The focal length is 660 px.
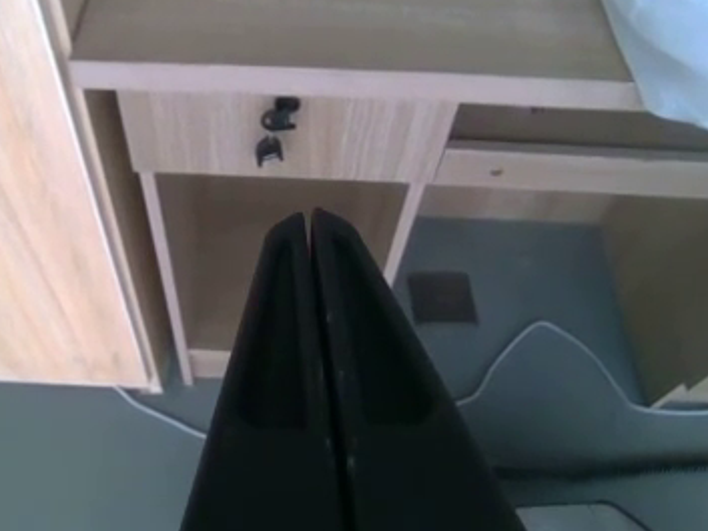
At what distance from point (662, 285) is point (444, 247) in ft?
1.22

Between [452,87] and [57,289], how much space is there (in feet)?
1.68

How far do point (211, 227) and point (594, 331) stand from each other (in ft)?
2.37

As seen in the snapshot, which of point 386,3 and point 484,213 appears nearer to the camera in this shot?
point 386,3

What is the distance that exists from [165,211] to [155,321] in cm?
24.8

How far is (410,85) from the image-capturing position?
53.7cm

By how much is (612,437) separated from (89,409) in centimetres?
87.8

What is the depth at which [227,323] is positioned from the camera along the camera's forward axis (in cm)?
102.7

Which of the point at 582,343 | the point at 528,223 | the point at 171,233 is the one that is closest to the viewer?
the point at 171,233

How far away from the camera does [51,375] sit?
0.94 meters

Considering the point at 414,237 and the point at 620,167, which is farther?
the point at 414,237

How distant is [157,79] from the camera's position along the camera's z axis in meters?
0.51

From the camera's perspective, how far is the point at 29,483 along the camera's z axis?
0.97 meters

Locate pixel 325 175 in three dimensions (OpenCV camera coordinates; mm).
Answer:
(-31, -86, 638)

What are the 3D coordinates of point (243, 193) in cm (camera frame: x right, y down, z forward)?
(-20.6, -13.0, 117.8)

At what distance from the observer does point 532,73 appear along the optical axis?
1.790 feet

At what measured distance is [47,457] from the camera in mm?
1000

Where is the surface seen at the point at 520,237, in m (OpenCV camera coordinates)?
(0.319, -0.055, 1.386)

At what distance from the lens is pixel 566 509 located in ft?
3.34

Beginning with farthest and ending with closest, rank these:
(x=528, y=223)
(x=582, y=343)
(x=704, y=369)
(x=528, y=223)
(x=582, y=343)
(x=704, y=369)

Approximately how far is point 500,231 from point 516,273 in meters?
0.10

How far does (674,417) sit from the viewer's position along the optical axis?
121.7 centimetres

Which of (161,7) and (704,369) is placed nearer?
(161,7)
